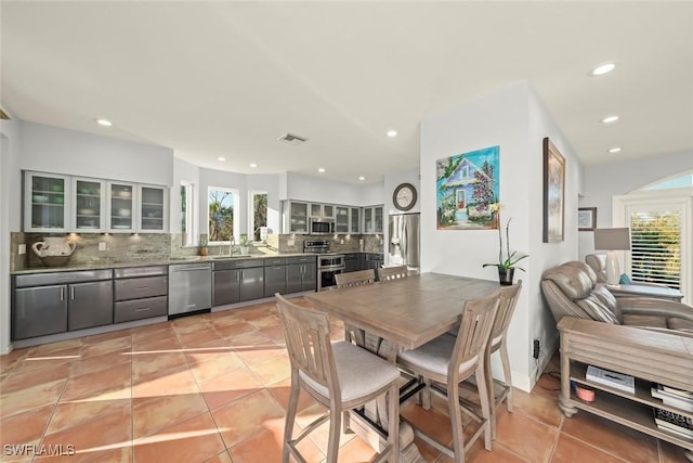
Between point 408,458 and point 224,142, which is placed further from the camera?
point 224,142

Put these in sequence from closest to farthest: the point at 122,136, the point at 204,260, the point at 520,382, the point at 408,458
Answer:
1. the point at 408,458
2. the point at 520,382
3. the point at 122,136
4. the point at 204,260

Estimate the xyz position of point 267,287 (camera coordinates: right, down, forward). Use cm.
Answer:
(-152, 109, 495)

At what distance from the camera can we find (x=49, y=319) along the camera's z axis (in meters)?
2.99

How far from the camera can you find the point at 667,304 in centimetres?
253

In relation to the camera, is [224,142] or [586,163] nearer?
[224,142]

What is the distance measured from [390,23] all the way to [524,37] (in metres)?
0.91

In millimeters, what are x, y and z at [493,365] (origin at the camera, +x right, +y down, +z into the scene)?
(1294, 1185, 2254)

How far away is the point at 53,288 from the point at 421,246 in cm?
434

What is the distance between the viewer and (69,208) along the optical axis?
3.31m

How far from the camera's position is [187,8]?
1485mm

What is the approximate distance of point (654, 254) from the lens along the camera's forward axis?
4297 millimetres

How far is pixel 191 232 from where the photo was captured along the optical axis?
484cm

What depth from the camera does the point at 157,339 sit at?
10.4 ft

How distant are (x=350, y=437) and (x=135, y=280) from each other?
3.59 metres

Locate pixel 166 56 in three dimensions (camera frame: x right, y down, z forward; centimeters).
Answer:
(-134, -129, 189)

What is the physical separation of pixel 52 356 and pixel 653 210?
8.60 m

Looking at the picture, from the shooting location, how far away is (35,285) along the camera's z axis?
2920mm

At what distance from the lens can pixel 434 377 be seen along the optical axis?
142cm

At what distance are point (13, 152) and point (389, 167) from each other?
16.8 ft

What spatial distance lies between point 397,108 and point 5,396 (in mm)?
4215

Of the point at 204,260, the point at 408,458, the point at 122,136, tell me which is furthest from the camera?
the point at 204,260

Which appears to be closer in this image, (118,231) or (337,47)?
(337,47)
